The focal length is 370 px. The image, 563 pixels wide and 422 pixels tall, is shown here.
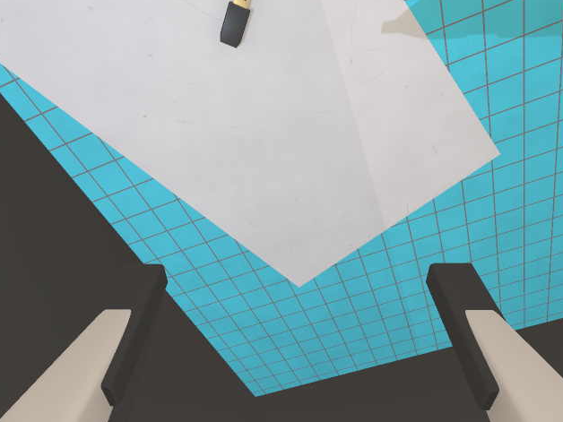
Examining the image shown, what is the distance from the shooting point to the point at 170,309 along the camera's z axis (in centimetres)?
161.2

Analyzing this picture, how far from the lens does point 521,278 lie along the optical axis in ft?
1.720

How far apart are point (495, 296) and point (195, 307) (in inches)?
17.09

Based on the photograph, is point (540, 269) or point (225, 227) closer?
point (225, 227)

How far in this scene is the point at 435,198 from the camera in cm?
43.7

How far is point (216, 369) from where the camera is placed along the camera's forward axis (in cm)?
188.8

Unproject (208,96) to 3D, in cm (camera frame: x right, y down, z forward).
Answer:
(-7.0, -11.0, 35.4)

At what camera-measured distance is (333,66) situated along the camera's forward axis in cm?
34.4

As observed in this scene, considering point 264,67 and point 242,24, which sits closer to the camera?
point 242,24

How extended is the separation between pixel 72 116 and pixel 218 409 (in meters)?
2.149

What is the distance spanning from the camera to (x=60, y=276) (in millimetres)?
699

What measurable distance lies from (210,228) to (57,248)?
0.440 m

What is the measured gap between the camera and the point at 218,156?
0.391m

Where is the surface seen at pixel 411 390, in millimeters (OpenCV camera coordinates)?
(735, 1011, 2098)

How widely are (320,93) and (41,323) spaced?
1.975ft

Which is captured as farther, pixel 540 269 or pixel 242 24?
pixel 540 269

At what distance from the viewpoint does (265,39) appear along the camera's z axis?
1.076 feet
